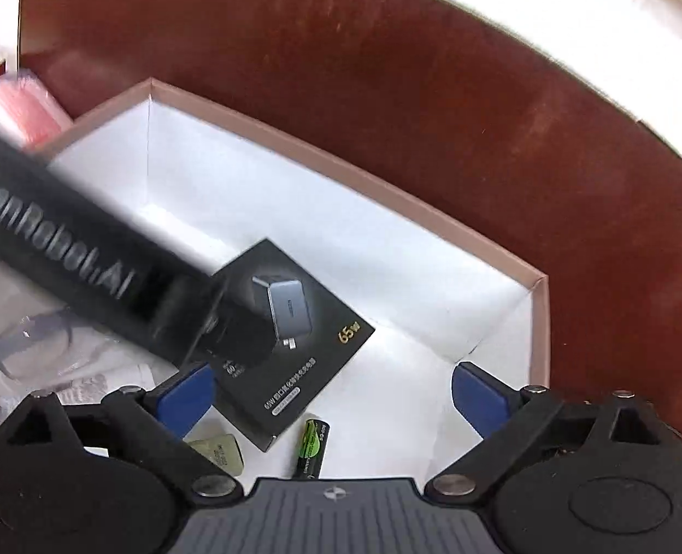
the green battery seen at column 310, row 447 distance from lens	262 mm
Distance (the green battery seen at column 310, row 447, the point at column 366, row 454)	47 mm
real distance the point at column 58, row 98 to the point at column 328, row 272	365 mm
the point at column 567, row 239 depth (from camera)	286 mm
